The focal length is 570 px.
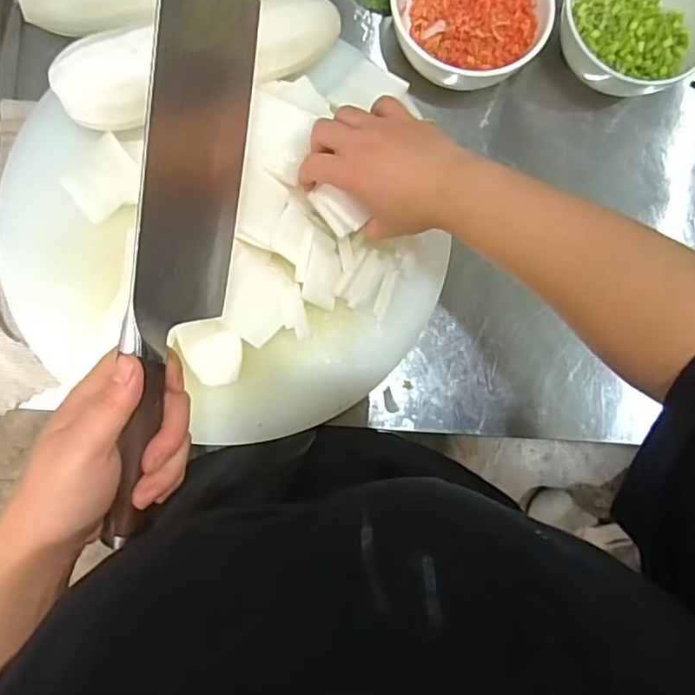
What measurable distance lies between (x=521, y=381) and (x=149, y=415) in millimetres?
323

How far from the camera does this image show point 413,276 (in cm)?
47.4

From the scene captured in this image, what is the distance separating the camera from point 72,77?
43.5 centimetres

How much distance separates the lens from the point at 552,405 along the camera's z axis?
19.68 inches

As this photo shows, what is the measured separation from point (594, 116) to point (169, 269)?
0.457m

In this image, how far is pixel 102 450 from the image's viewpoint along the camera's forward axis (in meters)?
0.280

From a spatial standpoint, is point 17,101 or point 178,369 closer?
point 178,369

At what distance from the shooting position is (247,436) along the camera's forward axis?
0.455m

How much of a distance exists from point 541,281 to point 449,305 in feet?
0.585

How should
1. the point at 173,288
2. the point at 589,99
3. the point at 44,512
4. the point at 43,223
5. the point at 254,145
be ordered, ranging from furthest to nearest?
the point at 589,99 → the point at 43,223 → the point at 254,145 → the point at 173,288 → the point at 44,512

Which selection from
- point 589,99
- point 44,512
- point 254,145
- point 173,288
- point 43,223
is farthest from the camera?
point 589,99

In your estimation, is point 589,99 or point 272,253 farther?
point 589,99

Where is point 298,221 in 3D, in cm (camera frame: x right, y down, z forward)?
(-3.9, -10.0, 44.6)

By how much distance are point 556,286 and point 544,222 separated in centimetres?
3.6

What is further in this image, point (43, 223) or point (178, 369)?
point (43, 223)

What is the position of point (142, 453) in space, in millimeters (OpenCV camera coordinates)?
(-110, 56, 309)

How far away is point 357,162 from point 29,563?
1.036ft

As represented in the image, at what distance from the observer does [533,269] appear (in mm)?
327

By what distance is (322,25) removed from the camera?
1.512ft

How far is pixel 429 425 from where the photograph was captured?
493mm

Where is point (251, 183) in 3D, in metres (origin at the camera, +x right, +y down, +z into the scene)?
(-0.073, -0.125, 0.431)

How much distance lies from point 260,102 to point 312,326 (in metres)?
0.175

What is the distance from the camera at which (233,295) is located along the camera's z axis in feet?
1.436
